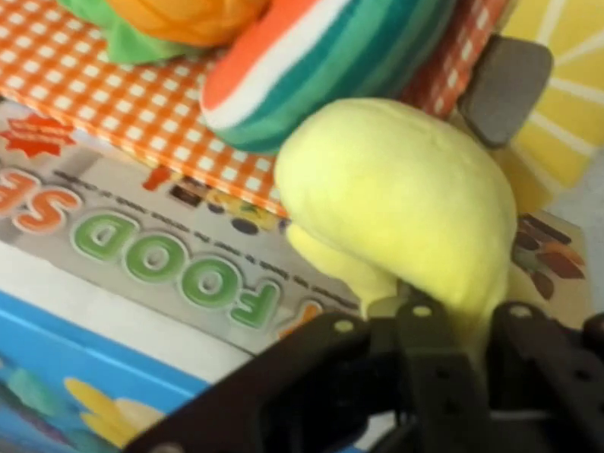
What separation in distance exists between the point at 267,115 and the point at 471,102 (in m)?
0.067

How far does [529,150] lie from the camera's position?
16.7cm

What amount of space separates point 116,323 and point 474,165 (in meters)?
0.124

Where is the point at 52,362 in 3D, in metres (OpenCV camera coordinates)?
(-0.085, 0.047, 0.196)

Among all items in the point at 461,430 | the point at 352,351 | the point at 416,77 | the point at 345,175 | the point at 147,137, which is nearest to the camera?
the point at 461,430

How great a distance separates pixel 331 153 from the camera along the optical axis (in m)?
0.146

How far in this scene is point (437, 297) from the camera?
0.454ft

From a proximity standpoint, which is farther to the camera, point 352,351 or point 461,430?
point 352,351

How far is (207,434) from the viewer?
91mm

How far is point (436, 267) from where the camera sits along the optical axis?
0.142 m

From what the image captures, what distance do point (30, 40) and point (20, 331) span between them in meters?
0.133

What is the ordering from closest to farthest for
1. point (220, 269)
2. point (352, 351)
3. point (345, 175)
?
point (352, 351) → point (345, 175) → point (220, 269)

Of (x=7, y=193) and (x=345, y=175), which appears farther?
(x=7, y=193)

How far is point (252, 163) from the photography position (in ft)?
0.795

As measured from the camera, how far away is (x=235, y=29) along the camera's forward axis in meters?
0.188

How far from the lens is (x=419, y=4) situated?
15.8 centimetres

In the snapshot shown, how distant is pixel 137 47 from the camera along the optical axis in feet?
0.769

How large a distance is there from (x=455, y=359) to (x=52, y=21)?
0.240m

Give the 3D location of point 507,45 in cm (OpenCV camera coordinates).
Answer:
(6.1, -5.4, 16.2)

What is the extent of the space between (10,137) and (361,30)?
0.486 feet

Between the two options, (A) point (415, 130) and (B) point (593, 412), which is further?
(A) point (415, 130)

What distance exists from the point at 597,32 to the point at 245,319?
14.2 cm

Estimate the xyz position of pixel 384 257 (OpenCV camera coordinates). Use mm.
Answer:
(22, 8, 149)
